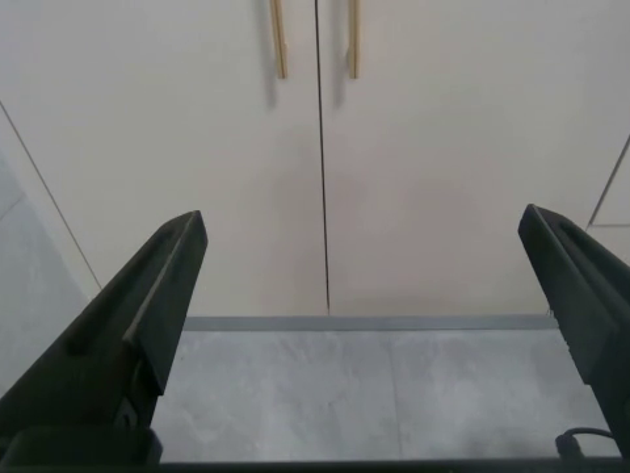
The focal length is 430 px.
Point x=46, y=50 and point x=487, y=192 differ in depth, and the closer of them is point x=46, y=50.
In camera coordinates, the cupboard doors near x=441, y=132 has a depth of 54.2 centimeters.
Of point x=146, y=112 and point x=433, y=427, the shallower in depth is point x=146, y=112.
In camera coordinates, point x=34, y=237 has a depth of 64.6 centimeters.
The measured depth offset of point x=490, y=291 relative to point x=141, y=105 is 18.6 centimeters.
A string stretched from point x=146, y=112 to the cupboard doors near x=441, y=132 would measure 37.4 centimeters.
